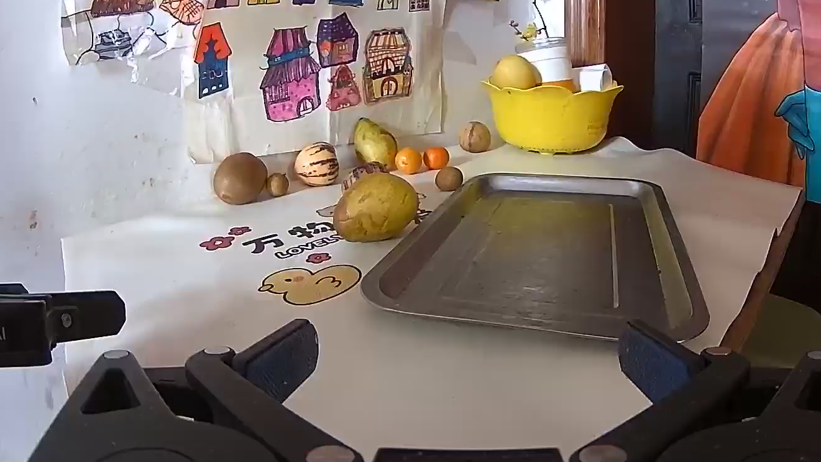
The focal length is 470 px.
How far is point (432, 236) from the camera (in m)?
0.356
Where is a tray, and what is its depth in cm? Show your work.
Position in the image: (524, 255)
Edge pixels: (395, 247), (691, 263)
Apparent size = sqrt((691 - 395)^2 + (263 - 247)^2) = 296 px
Real size: about 20.4 cm
Depth = focal length * real size / apparent size = 470 * 20.4 / 296 = 32.4 cm
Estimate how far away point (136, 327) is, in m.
0.233
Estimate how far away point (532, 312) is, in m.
0.269
